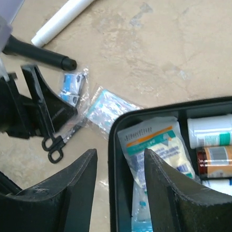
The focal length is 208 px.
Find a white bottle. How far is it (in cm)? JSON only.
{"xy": [223, 130], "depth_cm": 28.4}
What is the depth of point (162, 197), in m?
0.08
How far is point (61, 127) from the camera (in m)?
0.32
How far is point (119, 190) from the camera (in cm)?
29.0
